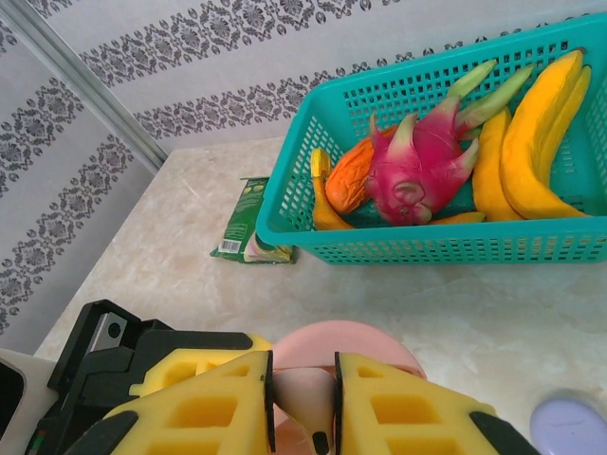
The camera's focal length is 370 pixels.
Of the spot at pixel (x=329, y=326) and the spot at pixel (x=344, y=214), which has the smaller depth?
The spot at pixel (x=329, y=326).

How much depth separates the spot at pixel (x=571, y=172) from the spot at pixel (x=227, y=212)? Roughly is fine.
212 mm.

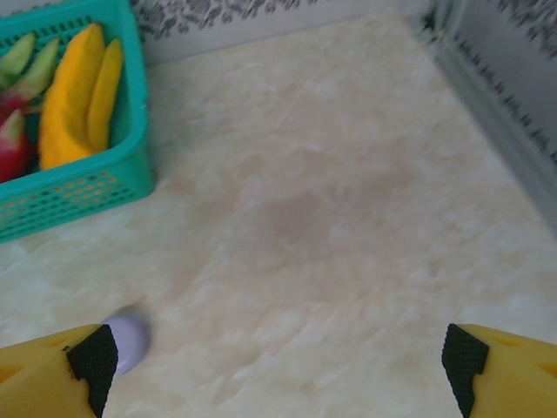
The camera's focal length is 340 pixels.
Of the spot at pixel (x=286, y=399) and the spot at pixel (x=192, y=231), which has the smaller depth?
The spot at pixel (x=286, y=399).

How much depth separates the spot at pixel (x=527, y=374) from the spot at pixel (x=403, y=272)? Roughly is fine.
241 mm.

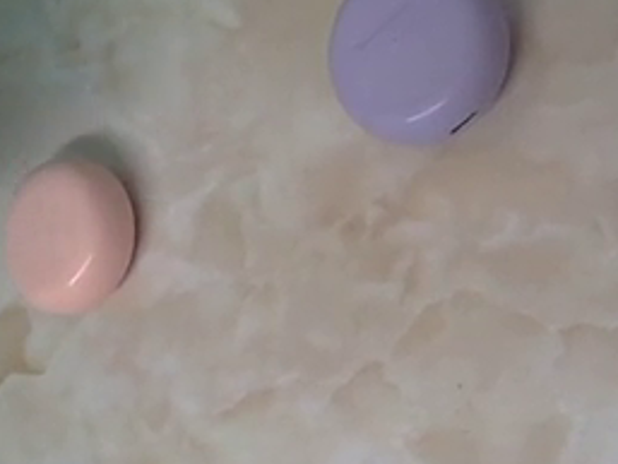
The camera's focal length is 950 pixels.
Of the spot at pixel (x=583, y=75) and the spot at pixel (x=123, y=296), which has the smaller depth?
The spot at pixel (x=583, y=75).

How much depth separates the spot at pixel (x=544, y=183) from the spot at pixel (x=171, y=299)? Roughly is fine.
73 mm.

